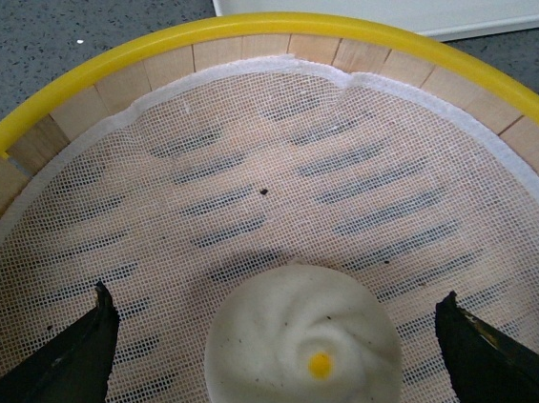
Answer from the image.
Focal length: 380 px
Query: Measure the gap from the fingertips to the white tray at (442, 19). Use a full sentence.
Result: The gap from the gripper tips to the white tray is around 20.9 cm.
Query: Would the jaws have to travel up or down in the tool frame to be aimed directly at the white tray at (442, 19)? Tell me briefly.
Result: It's up.
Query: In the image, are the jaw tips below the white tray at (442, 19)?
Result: Yes.
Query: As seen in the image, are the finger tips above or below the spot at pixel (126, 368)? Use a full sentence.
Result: In the image, the finger tips are above the spot at pixel (126, 368).
